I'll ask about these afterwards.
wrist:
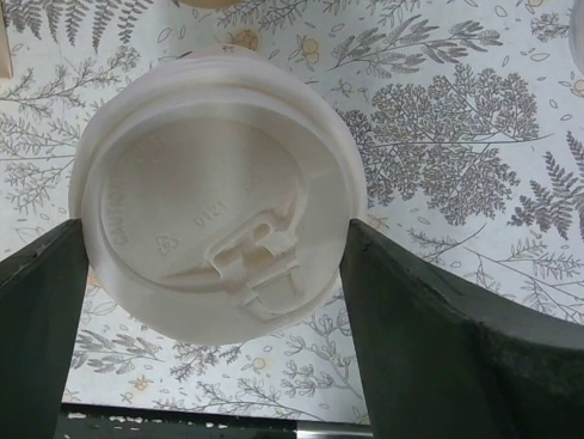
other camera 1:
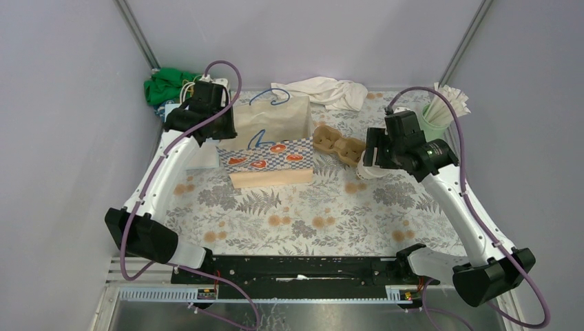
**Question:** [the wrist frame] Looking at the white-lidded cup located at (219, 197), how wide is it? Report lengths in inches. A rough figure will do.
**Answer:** 3in

